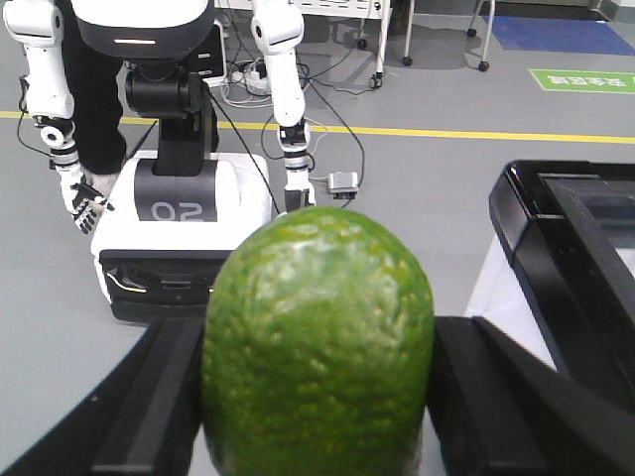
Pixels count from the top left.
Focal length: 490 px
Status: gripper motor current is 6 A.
Let me know the depth of the green fruit @ (x=318, y=348). A rough figure will do. Answer in a sentence. Answer: The camera is 9 cm from the green fruit @ (x=318, y=348).
Find the distance between the spot at pixel (x=451, y=379) and the camera. A rough figure will do. Answer in a sentence. Answer: The spot at pixel (x=451, y=379) sits about 9 cm away.
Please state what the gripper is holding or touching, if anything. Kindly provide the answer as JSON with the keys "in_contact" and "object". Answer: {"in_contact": true, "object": "rounded green object"}
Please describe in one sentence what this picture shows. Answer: The picture shows a rounded green object close to the camera, with a white and black robot with two arms standing on a grey floor behind it.
whats closer to the camera the spot at pixel (x=220, y=195) or the spot at pixel (x=595, y=197)
Tell me briefly. Answer: Should be the spot at pixel (x=595, y=197).
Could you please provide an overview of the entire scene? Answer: The scene is an indoor area with a grey floor crossed by a yellow line, where a white and black robot with two arms and a wheeled-looking base stands towards the upper left. A rounded green object appears in the foreground between dark, blurred gripper parts. A black-edged structure is visible on the right, and cables lie on the floor behind the robot.
From the viewpoint of this shot, is the spot at pixel (x=330, y=50) under 130 cm away? True or false? Answer: False.
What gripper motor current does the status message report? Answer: 6 A
